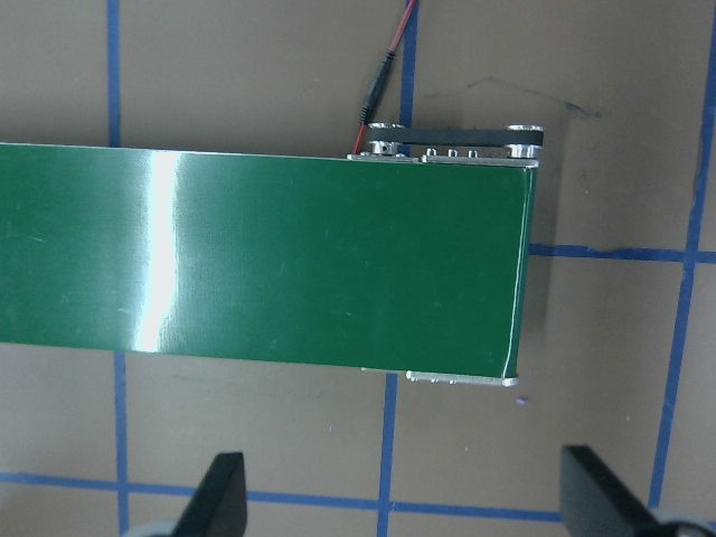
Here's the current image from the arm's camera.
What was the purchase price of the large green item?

The photo cannot show its price.

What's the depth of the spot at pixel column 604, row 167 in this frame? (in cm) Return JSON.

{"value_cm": 41.8}

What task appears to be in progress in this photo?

The gripper appears to be positioned over a conveyor with nothing on its visible part, so the specific task is unclear.

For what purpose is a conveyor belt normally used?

It is normally used to carry items from one place to another.

